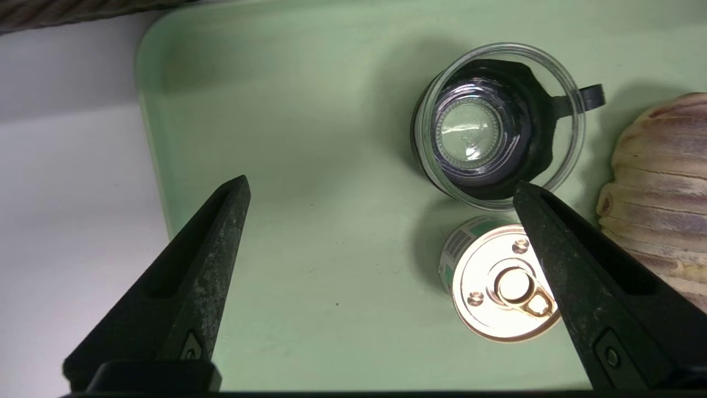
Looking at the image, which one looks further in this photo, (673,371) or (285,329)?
(285,329)

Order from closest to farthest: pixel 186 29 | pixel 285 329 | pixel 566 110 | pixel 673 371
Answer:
pixel 673 371 < pixel 566 110 < pixel 186 29 < pixel 285 329

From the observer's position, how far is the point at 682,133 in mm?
180

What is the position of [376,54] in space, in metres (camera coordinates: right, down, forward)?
(0.014, -0.084, 0.204)

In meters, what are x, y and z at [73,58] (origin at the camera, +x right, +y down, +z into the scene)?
(-0.160, -0.081, 0.201)

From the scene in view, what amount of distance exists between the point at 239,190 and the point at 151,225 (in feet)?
0.444

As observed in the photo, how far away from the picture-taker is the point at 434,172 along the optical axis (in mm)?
173

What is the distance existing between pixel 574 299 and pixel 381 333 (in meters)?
0.156

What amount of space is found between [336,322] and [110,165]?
0.167 meters

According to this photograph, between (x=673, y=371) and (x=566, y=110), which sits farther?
(x=566, y=110)

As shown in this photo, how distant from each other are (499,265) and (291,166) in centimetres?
12.9

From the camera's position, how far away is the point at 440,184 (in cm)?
17.5

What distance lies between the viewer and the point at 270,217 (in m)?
0.215

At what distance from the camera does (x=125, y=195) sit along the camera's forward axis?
0.213 metres

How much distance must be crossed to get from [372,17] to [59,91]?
185 mm

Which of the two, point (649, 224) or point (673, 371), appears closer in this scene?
point (673, 371)

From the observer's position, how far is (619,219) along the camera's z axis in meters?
0.200

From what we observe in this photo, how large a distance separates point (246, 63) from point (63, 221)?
147 mm

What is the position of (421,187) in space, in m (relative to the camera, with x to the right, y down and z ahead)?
(0.042, -0.008, 0.215)

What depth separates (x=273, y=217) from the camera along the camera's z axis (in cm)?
21.6

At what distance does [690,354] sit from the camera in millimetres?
62

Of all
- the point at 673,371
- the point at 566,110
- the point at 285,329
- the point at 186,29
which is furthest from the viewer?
the point at 285,329

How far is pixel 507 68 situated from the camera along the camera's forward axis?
0.177 meters
